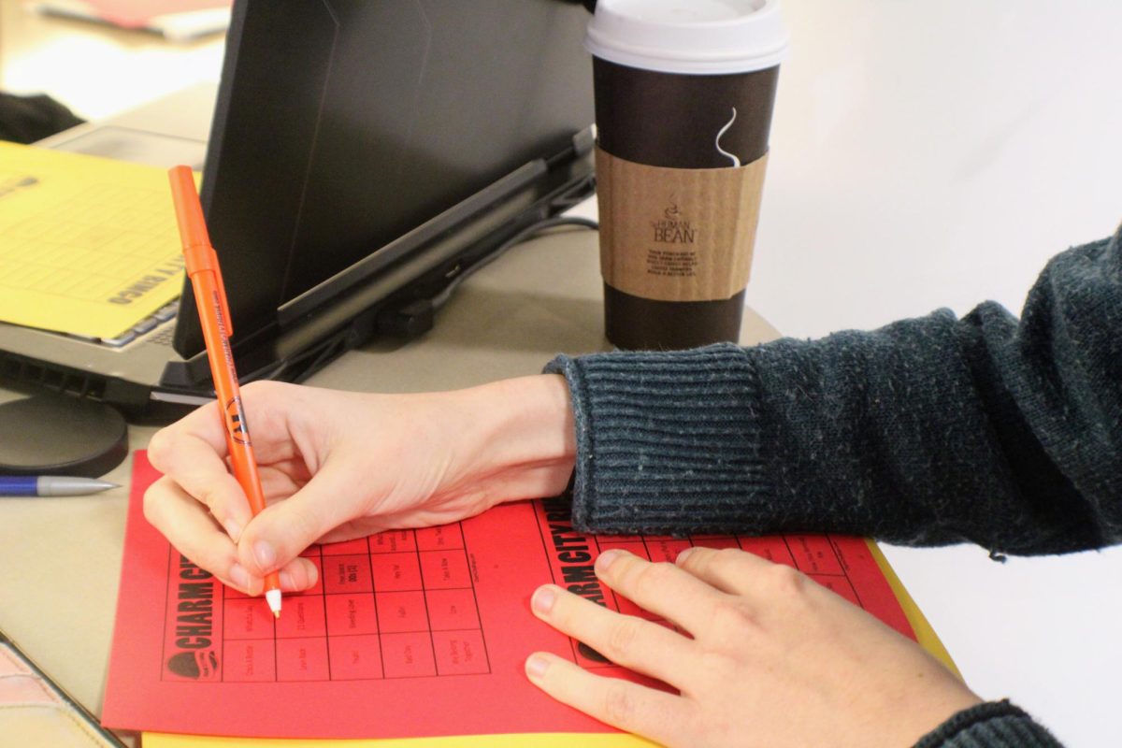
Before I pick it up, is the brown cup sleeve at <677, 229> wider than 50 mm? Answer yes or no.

yes

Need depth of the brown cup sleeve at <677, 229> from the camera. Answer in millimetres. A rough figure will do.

703 mm

